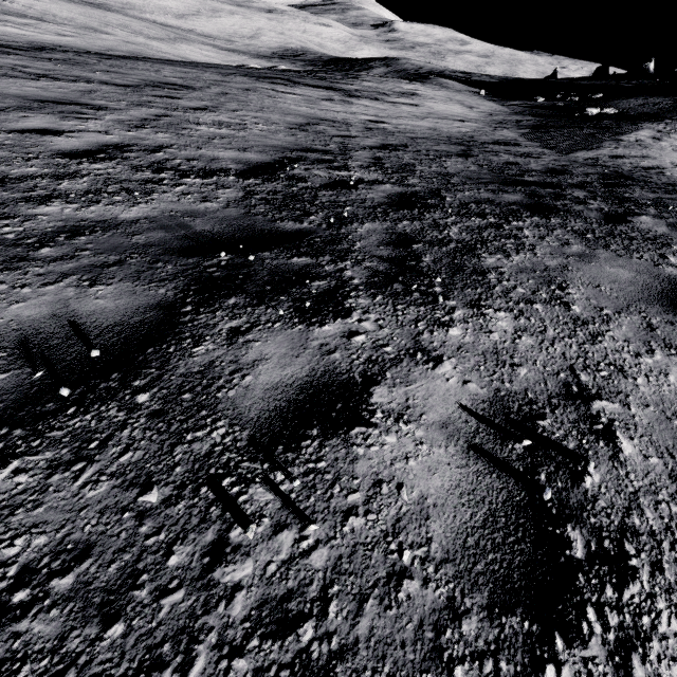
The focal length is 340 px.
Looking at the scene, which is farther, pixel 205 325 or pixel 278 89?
pixel 278 89

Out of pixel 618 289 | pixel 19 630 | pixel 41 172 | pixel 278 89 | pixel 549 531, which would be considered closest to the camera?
pixel 19 630

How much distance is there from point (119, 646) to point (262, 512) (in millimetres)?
520

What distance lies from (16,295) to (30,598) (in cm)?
183

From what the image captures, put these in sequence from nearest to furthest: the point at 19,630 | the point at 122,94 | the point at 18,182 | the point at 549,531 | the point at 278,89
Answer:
the point at 19,630
the point at 549,531
the point at 18,182
the point at 122,94
the point at 278,89

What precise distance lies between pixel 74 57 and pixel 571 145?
52.3ft

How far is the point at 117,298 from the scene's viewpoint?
217cm

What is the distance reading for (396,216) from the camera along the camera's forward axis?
4.04 meters

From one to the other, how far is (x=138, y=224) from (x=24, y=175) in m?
1.64

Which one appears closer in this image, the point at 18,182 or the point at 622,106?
the point at 18,182

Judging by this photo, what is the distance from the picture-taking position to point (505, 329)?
7.70 ft

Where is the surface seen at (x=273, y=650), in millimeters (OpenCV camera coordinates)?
(-194, 929, 1010)

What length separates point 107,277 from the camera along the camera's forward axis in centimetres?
234

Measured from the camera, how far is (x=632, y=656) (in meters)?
1.10

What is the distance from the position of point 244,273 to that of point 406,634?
227 centimetres

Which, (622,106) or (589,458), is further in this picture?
(622,106)

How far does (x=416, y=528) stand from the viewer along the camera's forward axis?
1.31 m

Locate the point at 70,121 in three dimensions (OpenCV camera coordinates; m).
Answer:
(-4.05, -3.29, 5.12)

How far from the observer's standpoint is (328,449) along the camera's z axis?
1519 mm

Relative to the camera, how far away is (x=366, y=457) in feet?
4.94

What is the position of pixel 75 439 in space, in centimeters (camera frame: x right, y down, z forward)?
(-112, 43, 144)

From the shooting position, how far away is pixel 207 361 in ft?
6.05

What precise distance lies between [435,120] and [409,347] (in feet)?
47.4
